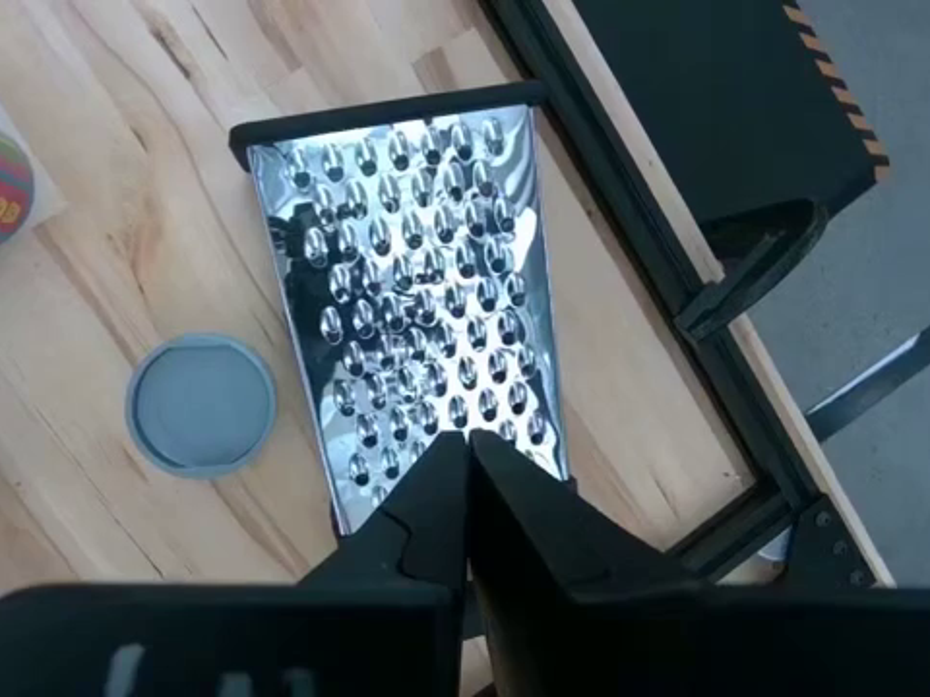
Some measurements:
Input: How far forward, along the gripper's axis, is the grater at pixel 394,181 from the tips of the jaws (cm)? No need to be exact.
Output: 16 centimeters.
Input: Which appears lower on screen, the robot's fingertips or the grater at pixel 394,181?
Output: The robot's fingertips.
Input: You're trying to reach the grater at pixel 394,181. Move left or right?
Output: Left.
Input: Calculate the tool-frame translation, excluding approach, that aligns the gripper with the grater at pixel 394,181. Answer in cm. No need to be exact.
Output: 2 centimeters to the left; 3 centimeters up.
